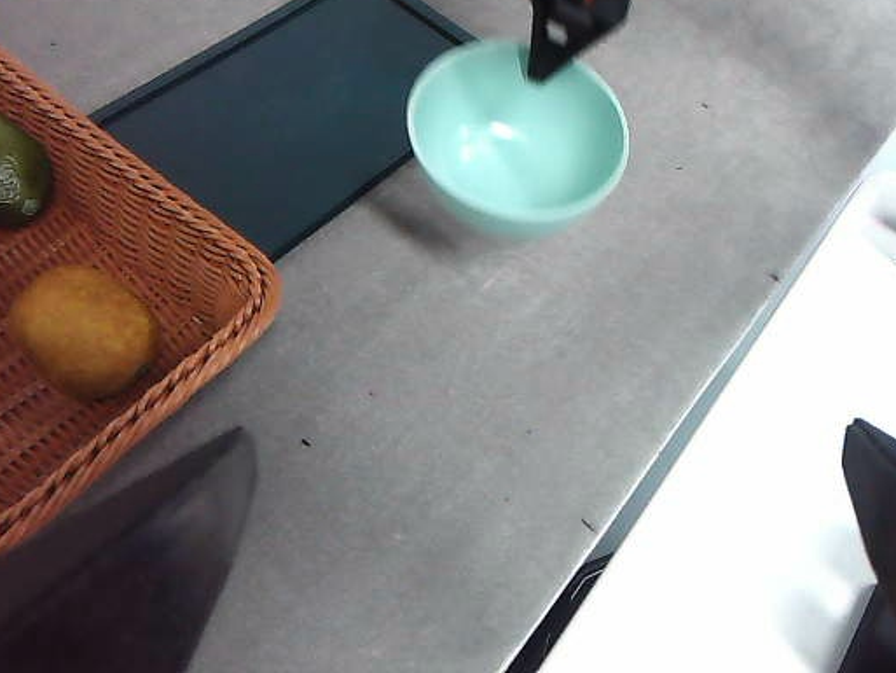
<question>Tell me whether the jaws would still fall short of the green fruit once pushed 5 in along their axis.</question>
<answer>yes</answer>
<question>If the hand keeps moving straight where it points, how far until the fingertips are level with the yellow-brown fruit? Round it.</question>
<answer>10 in</answer>
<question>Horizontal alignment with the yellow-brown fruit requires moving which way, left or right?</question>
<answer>left</answer>
